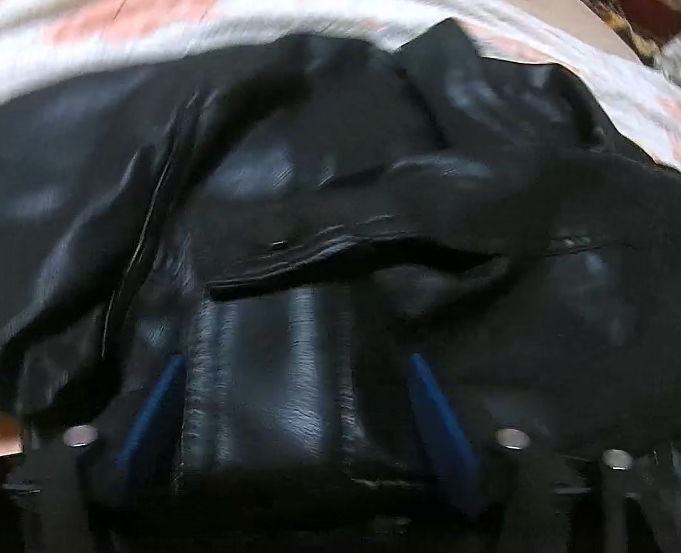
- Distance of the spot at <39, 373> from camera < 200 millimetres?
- yes
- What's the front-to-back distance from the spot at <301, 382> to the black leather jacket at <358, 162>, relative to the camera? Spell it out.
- seventy-two millimetres
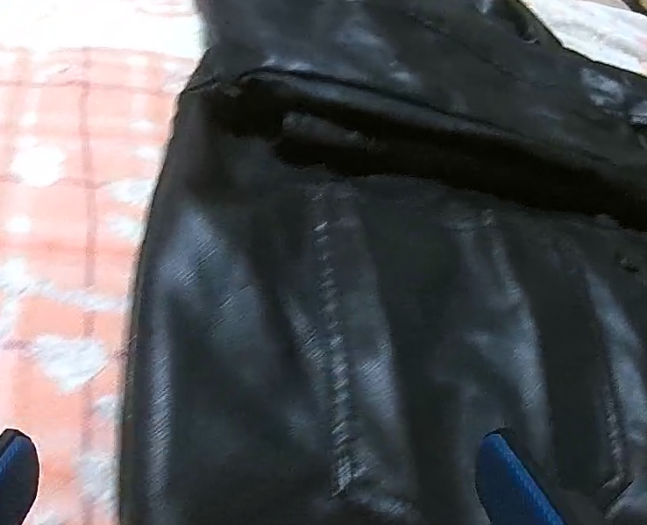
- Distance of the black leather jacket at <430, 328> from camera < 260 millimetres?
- yes
